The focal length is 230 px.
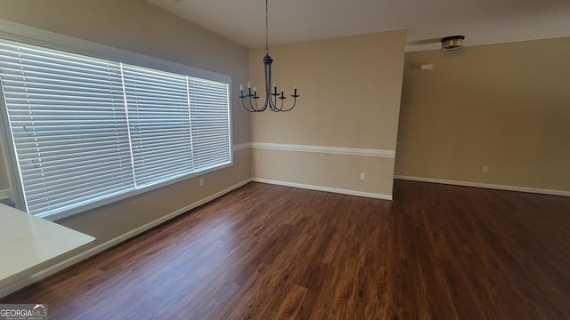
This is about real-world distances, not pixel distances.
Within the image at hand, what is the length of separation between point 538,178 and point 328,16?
4.93 metres

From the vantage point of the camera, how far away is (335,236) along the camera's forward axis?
2.77m

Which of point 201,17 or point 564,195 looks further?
point 564,195

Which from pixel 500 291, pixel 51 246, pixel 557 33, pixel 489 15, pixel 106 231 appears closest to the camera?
pixel 51 246

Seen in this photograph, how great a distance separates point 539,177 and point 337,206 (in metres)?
3.99

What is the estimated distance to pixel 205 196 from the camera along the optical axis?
3.77 metres

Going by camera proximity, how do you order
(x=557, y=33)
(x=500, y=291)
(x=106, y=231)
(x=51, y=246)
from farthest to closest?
(x=557, y=33), (x=106, y=231), (x=500, y=291), (x=51, y=246)

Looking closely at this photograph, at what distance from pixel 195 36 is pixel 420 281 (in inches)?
159

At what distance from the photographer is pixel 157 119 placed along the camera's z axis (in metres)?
2.92

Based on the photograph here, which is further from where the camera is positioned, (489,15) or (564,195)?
(564,195)

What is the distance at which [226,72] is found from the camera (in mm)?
3973

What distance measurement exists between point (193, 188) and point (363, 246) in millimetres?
2572

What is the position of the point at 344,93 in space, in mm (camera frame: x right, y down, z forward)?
(1050, -1176, 4008)

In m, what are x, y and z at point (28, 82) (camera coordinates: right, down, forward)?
(-2.10, -0.64, 1.85)

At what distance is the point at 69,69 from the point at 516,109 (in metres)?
6.67

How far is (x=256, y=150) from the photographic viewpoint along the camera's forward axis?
4.93 meters

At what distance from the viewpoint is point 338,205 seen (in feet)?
12.3

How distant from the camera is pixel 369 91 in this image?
151 inches

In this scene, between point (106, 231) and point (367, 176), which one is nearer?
point (106, 231)

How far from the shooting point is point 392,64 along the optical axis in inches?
142

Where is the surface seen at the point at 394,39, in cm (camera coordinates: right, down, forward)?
(171, -189, 354)

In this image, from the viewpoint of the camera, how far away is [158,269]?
7.04 ft

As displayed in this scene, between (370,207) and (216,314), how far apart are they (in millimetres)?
2763
